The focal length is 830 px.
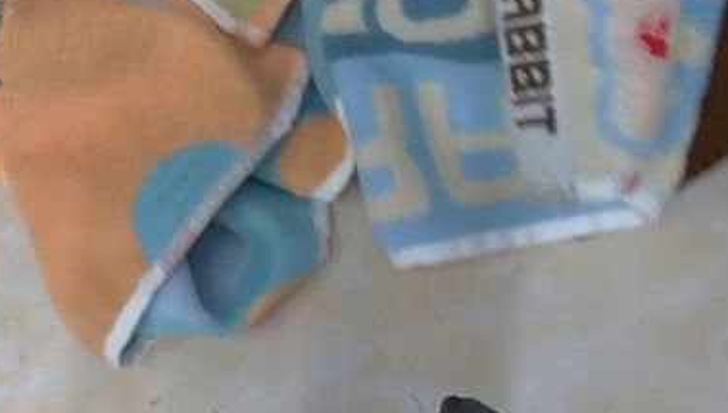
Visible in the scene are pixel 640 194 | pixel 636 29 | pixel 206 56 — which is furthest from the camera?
pixel 206 56

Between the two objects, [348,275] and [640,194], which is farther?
[348,275]

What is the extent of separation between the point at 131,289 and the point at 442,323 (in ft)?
0.336

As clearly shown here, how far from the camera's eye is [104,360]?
287 millimetres

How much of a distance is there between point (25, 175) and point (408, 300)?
14.1cm

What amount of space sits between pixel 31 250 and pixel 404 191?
14.5cm

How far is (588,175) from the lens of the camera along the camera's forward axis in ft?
0.697

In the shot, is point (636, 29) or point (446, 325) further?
point (446, 325)

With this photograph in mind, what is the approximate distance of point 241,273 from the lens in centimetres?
27.0

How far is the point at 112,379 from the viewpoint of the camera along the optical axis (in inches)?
11.19

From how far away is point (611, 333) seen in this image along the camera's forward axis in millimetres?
266

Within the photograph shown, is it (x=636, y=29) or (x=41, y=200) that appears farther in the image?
(x=41, y=200)

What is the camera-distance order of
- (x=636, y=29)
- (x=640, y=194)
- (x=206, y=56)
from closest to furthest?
(x=636, y=29) < (x=640, y=194) < (x=206, y=56)

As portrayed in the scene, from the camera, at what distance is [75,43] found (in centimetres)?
26.7

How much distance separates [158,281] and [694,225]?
0.549 feet

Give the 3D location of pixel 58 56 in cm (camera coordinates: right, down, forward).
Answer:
(-10.1, -5.0, 26.8)

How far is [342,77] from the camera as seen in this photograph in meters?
0.265

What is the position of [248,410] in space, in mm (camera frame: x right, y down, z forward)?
(-39, 69, 275)

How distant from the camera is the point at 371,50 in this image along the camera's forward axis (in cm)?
26.2

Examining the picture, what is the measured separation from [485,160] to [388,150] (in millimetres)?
29

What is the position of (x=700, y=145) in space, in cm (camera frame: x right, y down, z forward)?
(9.7, -1.7, 26.3)

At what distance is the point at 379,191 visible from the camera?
0.265m
